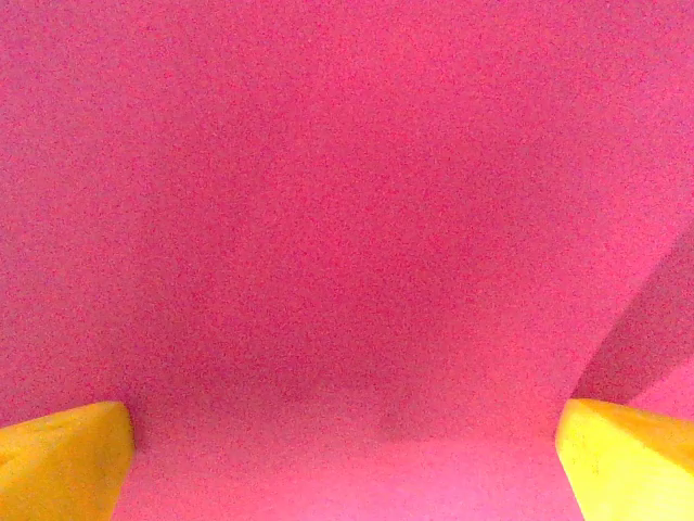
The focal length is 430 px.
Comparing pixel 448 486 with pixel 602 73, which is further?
pixel 448 486

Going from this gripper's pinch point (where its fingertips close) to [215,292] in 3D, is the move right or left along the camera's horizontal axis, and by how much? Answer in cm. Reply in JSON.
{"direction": "left", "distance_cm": 2.7}

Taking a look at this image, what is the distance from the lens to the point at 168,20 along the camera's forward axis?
2.91 inches

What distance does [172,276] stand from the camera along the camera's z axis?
87 millimetres

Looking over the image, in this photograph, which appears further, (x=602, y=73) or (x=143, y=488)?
(x=143, y=488)

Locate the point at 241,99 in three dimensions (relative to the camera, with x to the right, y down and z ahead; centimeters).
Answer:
(-1.9, -3.0, 7.9)

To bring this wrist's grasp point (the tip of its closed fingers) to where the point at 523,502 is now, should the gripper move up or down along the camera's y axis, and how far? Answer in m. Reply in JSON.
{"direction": "down", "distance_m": 0.021}

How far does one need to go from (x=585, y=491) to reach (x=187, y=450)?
8.5cm

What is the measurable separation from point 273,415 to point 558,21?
9.6cm

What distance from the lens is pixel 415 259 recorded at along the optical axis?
8.6cm

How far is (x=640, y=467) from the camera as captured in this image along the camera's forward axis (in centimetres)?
7.0

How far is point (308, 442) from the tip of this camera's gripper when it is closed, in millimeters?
10

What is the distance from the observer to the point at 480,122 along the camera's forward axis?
80 mm

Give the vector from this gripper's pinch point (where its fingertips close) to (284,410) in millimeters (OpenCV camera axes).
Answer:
(-13, -2, 1)

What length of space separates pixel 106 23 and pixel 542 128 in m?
0.081

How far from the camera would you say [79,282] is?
8.8 cm

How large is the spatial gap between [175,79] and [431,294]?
0.210 ft

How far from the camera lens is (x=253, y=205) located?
0.274 ft

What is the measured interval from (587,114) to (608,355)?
1.96 inches

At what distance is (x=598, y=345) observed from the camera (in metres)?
0.089

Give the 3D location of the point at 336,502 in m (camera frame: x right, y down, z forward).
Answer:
(-0.001, 0.057, 0.100)

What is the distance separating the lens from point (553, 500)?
0.323ft

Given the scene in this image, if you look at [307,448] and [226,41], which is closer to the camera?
[226,41]

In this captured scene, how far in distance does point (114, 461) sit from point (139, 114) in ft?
0.229

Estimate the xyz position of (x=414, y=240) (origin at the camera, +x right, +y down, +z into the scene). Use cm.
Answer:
(1.5, -0.4, 8.5)
